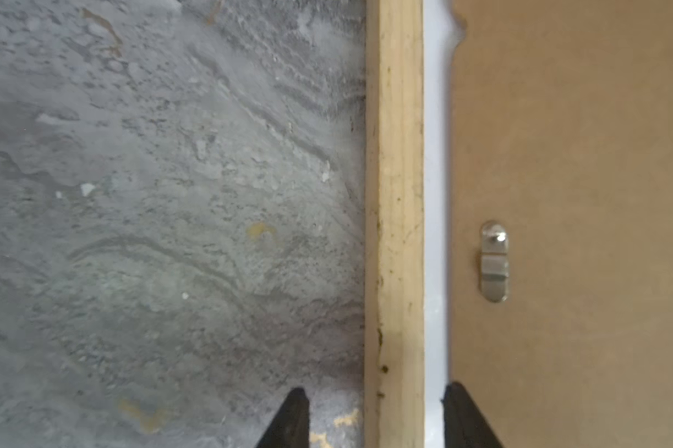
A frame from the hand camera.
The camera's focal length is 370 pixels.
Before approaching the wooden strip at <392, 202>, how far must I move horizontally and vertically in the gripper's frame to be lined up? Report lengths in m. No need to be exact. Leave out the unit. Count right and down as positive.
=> [0.01, -0.04]
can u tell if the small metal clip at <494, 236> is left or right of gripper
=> right
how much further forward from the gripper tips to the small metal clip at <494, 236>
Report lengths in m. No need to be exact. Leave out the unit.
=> 0.05
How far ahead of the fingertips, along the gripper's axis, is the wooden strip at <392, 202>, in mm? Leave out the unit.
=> 37
